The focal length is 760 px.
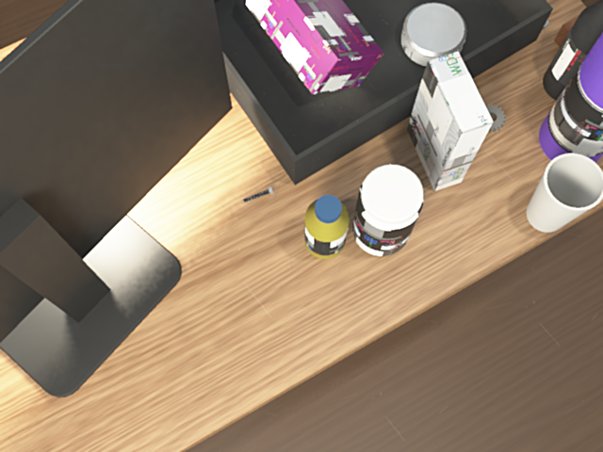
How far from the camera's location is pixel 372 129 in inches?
38.47

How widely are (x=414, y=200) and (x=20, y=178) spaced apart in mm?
411

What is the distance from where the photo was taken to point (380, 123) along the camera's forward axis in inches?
38.40

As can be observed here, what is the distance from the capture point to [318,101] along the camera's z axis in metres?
1.02

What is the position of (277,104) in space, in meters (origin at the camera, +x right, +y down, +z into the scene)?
(-0.032, -0.163, 1.021)

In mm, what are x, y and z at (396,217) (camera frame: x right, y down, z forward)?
(104, -9, 833)

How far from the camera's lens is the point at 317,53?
0.94 meters

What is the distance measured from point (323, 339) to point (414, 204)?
20.6cm

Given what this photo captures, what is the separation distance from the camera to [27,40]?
0.56 metres

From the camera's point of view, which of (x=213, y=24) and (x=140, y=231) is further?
(x=140, y=231)

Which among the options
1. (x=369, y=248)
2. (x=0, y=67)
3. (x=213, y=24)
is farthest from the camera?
(x=369, y=248)

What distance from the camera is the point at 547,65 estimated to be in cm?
104.5

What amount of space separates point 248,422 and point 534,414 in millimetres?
562

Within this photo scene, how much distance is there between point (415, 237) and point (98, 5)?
0.51 metres

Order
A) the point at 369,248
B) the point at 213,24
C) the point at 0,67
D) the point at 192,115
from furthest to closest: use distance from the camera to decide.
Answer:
the point at 369,248
the point at 192,115
the point at 213,24
the point at 0,67

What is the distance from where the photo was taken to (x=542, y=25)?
101.9cm

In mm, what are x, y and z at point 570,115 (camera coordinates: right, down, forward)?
(320, -132, 904)

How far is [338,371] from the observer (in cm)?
151.5

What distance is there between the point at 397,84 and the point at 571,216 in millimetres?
297

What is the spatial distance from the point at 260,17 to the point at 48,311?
0.46 m

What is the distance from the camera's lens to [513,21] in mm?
1064

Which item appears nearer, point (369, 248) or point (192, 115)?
point (192, 115)

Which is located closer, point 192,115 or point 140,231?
point 192,115
